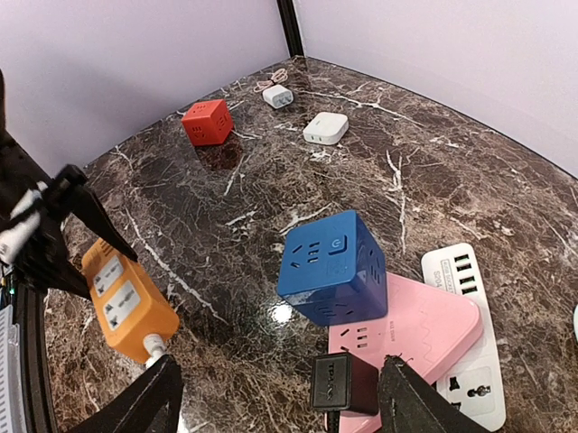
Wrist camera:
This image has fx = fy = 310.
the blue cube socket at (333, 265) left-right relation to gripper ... Right.
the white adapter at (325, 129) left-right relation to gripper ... Right.
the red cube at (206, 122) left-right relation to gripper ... Left.
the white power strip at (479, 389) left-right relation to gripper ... Right.
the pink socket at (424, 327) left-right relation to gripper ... Right.
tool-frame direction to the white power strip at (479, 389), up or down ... Down.
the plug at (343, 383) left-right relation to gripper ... Right.
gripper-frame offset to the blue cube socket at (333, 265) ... Right 0.033 m, then down 0.022 m, then forward 0.097 m.
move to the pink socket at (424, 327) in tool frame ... Right 0.098 m, then down 0.061 m, then forward 0.074 m.
